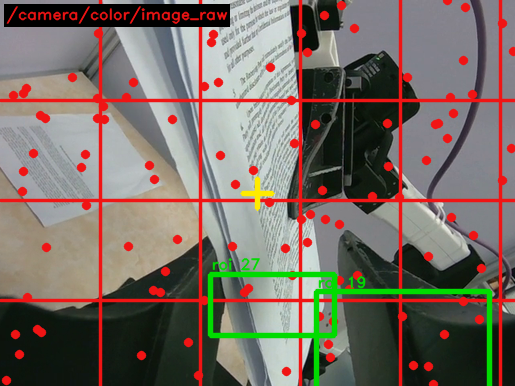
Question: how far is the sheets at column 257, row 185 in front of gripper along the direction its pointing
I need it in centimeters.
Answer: The along-axis distance from the fingertips to the sheets at column 257, row 185 works out to 2.6 centimetres.

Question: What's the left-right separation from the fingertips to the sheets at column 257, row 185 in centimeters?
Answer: The horizontal offset in the image from the tool tip to the sheets at column 257, row 185 is 1.2 centimetres left.

